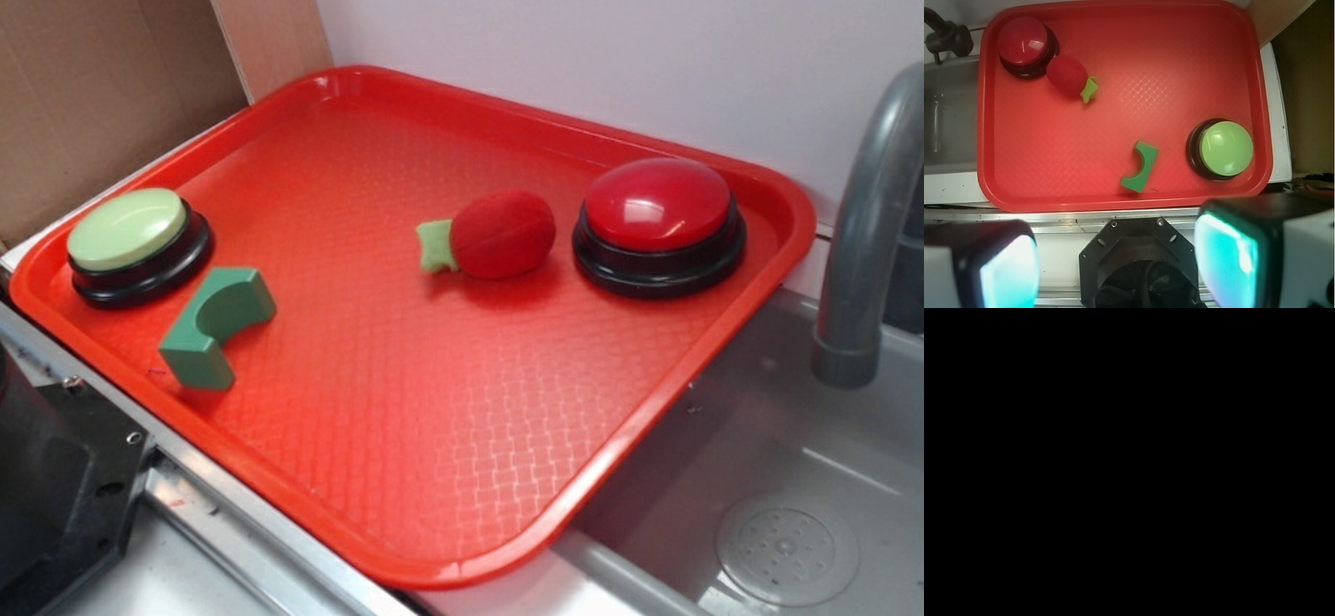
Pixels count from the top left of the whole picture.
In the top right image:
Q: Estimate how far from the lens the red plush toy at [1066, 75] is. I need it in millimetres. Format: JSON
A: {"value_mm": 273}
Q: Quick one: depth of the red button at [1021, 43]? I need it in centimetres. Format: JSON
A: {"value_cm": 27.9}
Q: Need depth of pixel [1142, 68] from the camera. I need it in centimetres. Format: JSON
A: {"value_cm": 31.2}
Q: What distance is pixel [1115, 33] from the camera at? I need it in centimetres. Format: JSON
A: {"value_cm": 31.5}
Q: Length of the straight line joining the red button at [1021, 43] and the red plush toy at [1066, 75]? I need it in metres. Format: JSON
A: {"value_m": 0.081}
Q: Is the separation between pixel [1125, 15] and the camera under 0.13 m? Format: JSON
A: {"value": false}
